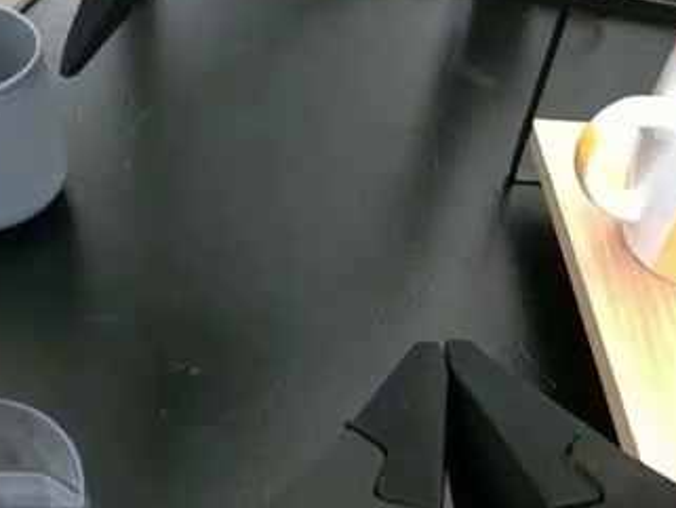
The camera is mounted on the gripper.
<question>Depth reading at pixel x=306, y=55? [cm]</question>
<answer>51.1cm</answer>
<question>Depth comparison between pixel x=192, y=245 and pixel x=255, y=405: which is farther?</question>
<answer>Pixel x=192, y=245</answer>
<question>Which lies at the greater depth: pixel x=15, y=245 or pixel x=590, y=477?</question>
<answer>Pixel x=15, y=245</answer>
<question>What's the camera depth reading for pixel x=356, y=121? [cm]</question>
<answer>46.3cm</answer>
<question>Estimate the distance between the camera and pixel x=546, y=336. [cm]</question>
<answer>35.3cm</answer>
<question>How far does pixel x=306, y=55 sit from pixel x=255, y=405? [cm]</question>
<answer>29.5cm</answer>
